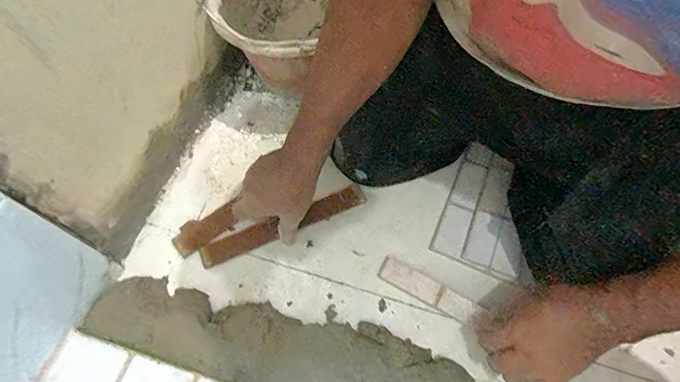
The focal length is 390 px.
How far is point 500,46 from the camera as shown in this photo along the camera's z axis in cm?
36.7

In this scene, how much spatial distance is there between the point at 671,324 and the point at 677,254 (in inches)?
2.46

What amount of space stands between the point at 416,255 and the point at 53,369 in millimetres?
465

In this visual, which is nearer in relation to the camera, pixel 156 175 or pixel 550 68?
pixel 550 68

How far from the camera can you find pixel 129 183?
0.540 m

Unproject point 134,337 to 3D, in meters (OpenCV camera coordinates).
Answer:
(-0.251, 0.179, 0.480)

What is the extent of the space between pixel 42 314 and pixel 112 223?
0.434ft

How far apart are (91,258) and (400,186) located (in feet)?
1.382

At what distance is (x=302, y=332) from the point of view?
50.4 cm

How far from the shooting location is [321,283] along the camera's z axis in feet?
1.770

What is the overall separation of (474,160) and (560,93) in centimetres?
23.5

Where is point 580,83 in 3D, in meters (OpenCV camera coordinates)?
(0.208, -0.093, 0.341)

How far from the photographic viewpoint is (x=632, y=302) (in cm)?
37.1

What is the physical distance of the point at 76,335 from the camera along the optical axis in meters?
0.469

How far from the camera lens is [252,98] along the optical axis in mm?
689

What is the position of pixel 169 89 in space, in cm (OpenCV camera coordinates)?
(-24.9, -14.9, 57.5)

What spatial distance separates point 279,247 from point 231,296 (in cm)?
9.1

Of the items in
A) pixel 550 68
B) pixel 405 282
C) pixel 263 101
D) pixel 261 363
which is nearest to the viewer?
pixel 550 68

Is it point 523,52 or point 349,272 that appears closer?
point 523,52

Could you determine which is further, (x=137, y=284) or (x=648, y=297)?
(x=137, y=284)

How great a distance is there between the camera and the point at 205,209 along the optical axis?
58.9 cm

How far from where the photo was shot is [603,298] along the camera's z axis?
39.2cm

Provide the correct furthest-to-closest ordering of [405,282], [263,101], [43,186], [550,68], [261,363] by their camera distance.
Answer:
[263,101]
[405,282]
[261,363]
[43,186]
[550,68]
